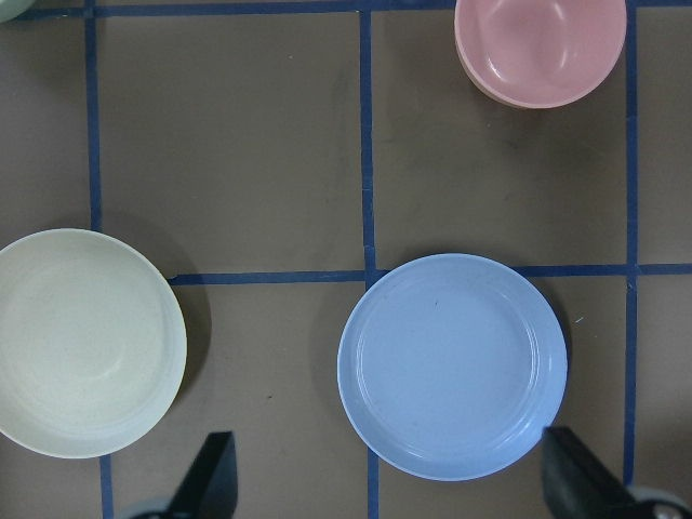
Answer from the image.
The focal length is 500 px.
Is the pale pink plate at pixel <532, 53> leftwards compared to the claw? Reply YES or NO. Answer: NO.
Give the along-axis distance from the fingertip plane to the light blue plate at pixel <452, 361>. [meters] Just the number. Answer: 0.29
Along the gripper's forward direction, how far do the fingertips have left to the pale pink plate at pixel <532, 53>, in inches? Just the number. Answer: 12
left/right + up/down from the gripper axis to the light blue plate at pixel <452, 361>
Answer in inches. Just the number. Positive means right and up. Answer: 3, -3
